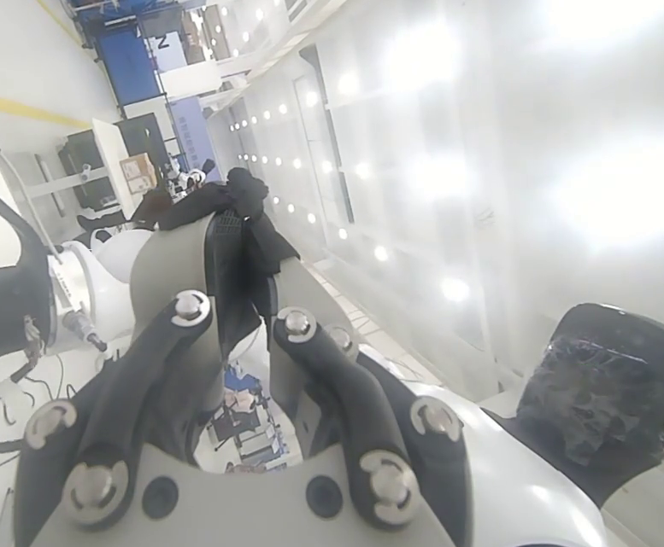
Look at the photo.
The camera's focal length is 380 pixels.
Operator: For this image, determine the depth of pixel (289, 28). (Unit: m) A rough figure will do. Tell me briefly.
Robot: Depth: 6.3 m.
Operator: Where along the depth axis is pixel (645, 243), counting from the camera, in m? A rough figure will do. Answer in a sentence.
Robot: The depth is 4.0 m.
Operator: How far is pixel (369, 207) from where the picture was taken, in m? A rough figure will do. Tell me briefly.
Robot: Looks like 6.7 m.
